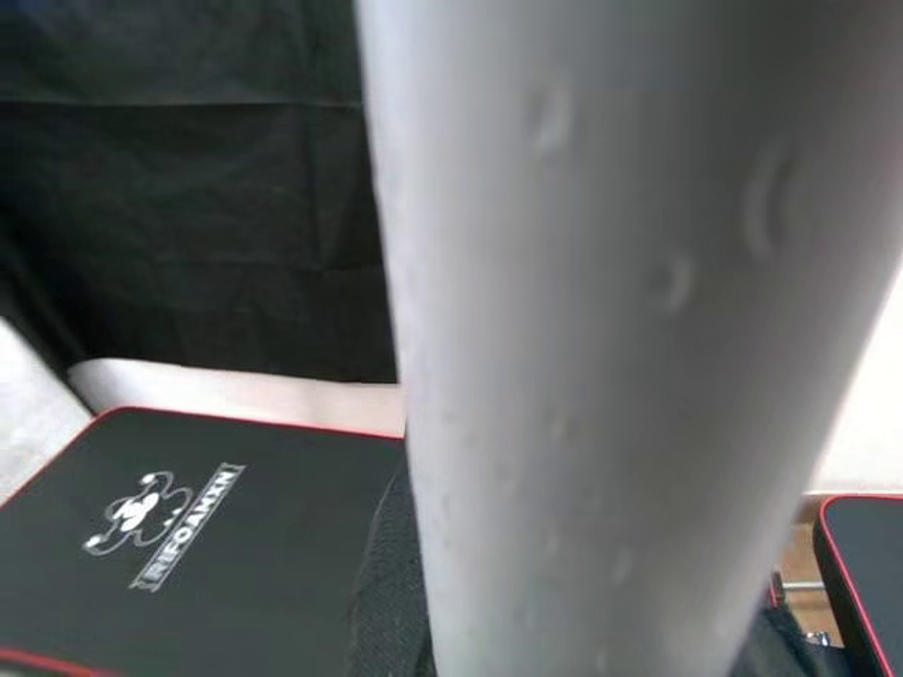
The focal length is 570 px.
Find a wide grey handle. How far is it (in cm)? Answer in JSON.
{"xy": [641, 226], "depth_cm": 4.4}
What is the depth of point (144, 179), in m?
0.654
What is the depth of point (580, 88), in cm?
4.1
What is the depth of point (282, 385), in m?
0.811
